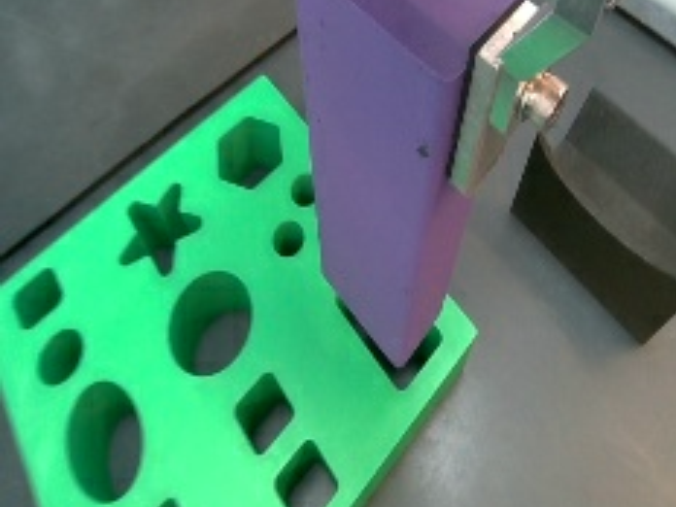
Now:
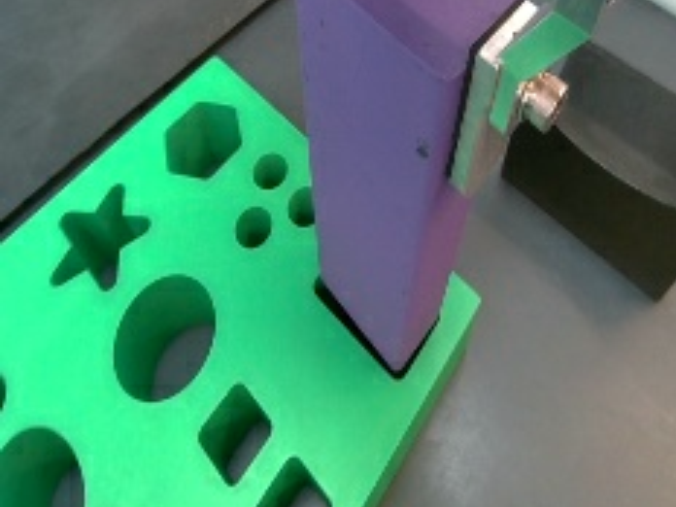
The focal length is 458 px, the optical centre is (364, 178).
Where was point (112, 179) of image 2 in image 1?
[171, 177]
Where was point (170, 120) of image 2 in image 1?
[222, 130]
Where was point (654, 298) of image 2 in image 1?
[640, 343]
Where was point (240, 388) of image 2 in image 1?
[269, 376]
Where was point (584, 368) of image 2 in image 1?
[568, 397]
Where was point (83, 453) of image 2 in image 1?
[142, 408]
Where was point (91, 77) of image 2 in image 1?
[153, 78]
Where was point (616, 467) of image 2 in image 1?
[587, 488]
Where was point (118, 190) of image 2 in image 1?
[176, 189]
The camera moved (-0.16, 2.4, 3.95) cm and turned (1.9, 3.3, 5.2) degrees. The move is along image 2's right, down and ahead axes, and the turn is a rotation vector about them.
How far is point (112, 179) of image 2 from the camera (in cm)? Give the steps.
Same point in image 1: (171, 177)
Lens distortion: small
With the camera's turn undone = (171, 177) rotated by (-1.9, -3.3, -5.2) degrees = (140, 212)
Parallax in y = 212 - 179 = 33 px
Pixels from centre = 212 - 178 = 34 px
Depth = (focal length × move down - pixels from centre × move ahead) / parallax = (458 × 2.4 - 34 × 3.95) / 33 = (1099.2 - 134.3) / 33 = 964.9 / 33 = 29.2 cm
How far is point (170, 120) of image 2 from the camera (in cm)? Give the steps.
Same point in image 1: (222, 130)
Lens distortion: small, but non-square pixels can throw off triangulation
Depth by eye ≈ 30.4 cm
